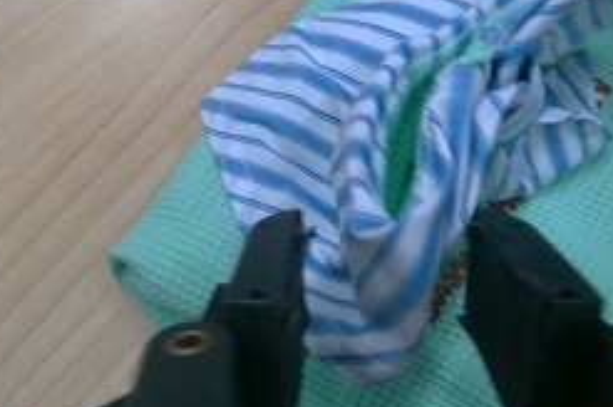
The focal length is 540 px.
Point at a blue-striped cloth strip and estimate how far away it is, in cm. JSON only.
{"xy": [482, 31], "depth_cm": 13.1}
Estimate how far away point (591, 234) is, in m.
0.151
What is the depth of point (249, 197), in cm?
12.8
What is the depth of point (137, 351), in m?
0.142
